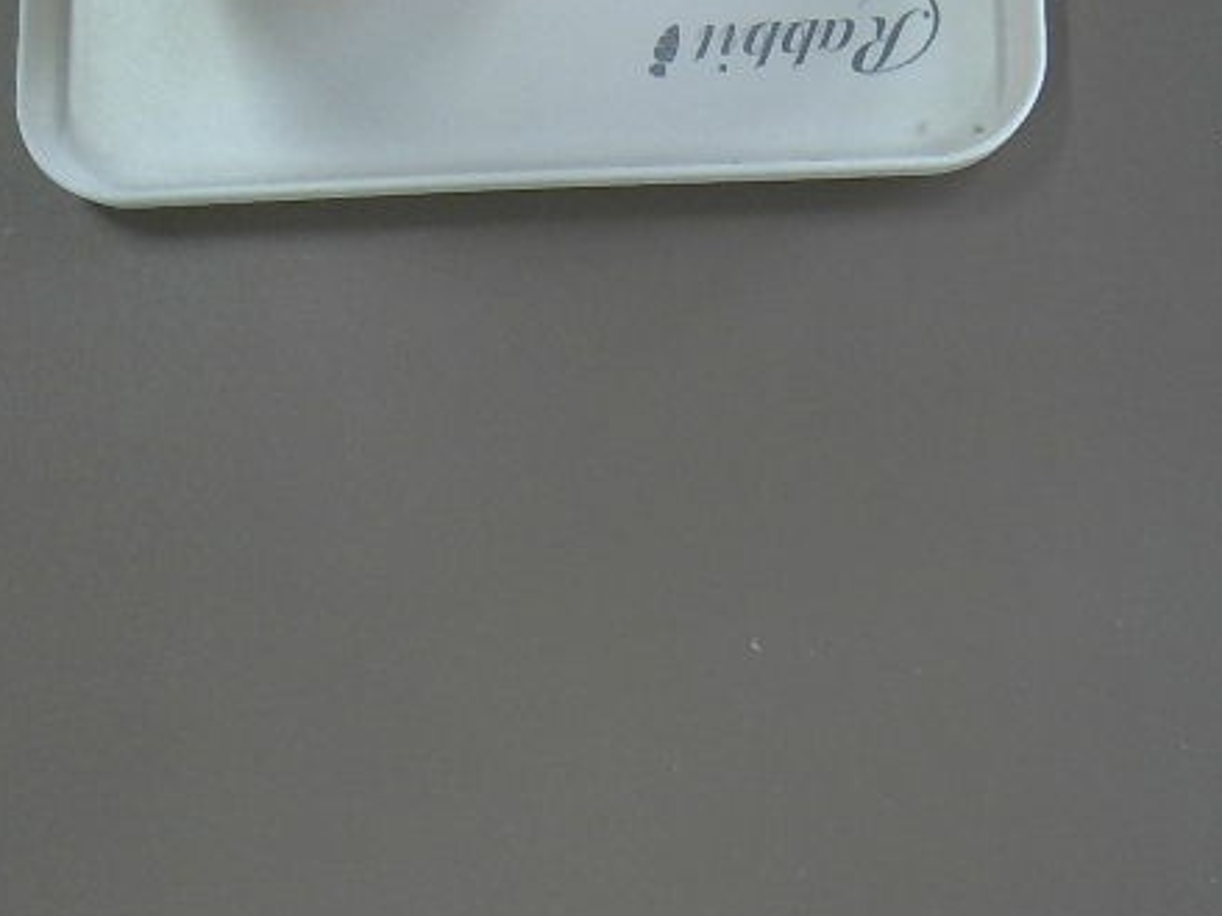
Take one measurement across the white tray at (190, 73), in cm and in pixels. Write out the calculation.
Physical span ≈ 30.8 cm
Edge pixels: (20, 76), (1039, 76)
Span in pixels = 1039 - 20 = 1019 px
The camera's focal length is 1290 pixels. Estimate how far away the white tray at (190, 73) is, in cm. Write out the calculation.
Distance from the camera = focal length · physical span / span in pixels = 1290 · 30.8 / 1019 = 39.0 cm
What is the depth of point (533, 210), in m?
0.390
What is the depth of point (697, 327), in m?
0.385
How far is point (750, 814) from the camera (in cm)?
37.2
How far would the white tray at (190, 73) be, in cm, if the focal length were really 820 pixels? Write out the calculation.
Distance from the camera = focal length · physical span / span in pixels = 820 · 30.8 / 1019 = 24.8 cm
